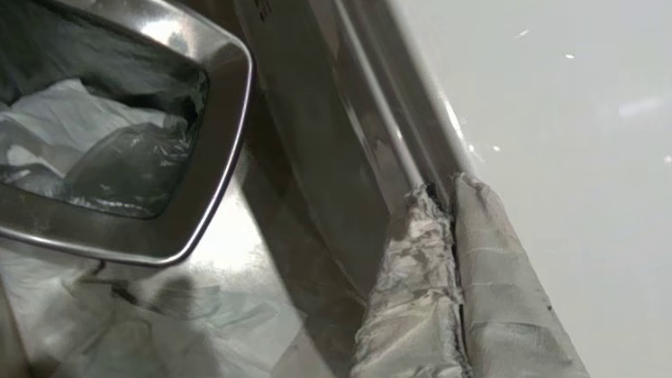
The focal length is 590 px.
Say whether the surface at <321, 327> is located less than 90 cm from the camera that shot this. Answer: yep
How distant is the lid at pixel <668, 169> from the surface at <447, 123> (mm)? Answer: About 127 mm.
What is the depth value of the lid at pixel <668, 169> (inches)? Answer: Approximately 11.5 in.
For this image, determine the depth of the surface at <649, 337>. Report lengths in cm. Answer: 28.2 cm.
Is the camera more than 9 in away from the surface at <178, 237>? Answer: yep
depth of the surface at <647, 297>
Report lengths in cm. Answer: About 28.3 cm.
